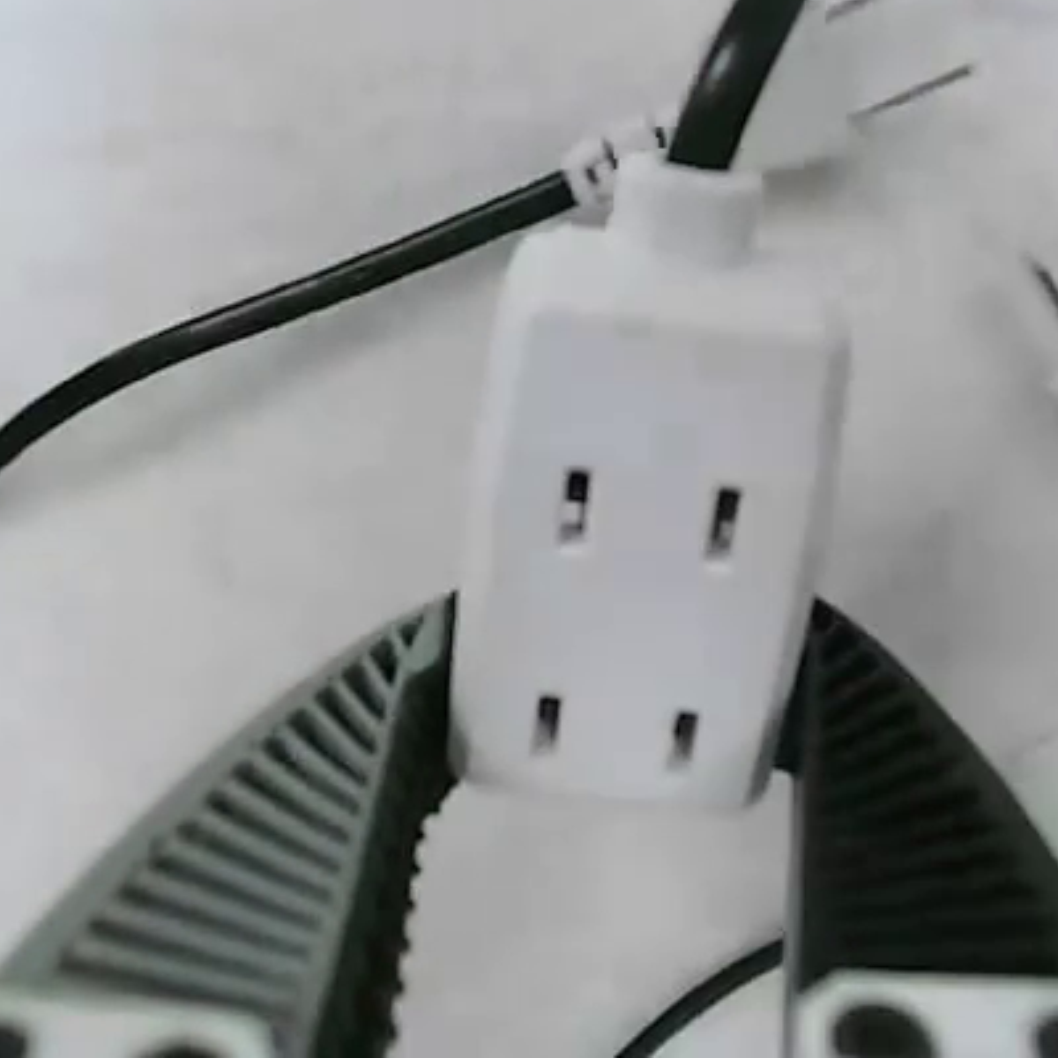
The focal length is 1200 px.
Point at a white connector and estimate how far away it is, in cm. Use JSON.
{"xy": [667, 358], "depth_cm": 10.0}
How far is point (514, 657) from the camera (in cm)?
10.9
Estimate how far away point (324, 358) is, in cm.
16.4
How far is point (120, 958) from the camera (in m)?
0.08
